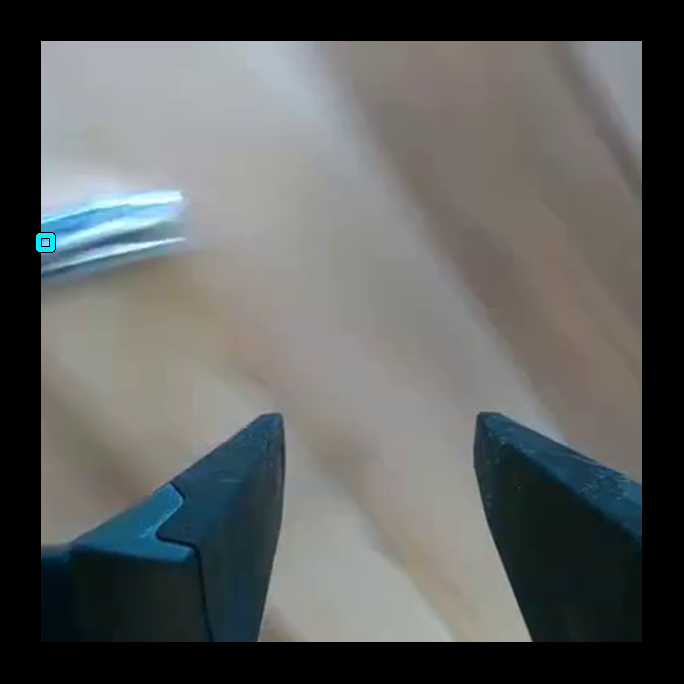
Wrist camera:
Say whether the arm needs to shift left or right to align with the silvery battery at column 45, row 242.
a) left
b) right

a

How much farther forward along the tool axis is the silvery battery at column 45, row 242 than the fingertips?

0.023 meters

